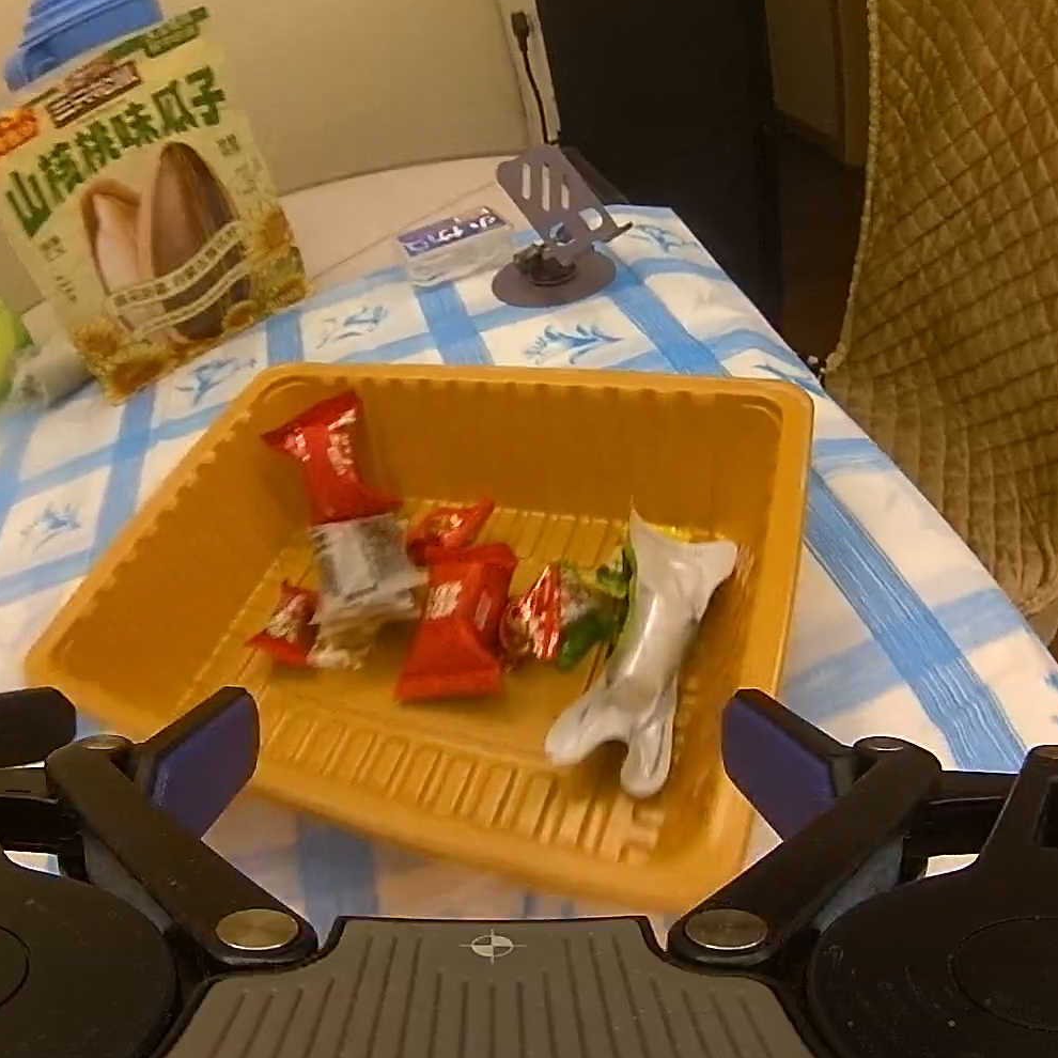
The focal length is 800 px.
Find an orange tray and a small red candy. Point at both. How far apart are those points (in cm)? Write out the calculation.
Orange tray: pixel (453, 778), depth ≈ 28.8 cm
Small red candy: pixel (453, 657), depth ≈ 30.3 cm
Difference in the image plane ≈ 4.4 cm
Depth difference = 30.3 - 28.8 = 1.5 cm
Distance = sqrt(difference in the image plane^2 + depth difference^2) = sqrt(4.4^2 + 1.5^2) = 4.6 cm
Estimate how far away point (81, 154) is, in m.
0.460
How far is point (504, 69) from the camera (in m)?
1.132
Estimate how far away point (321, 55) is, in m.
1.059
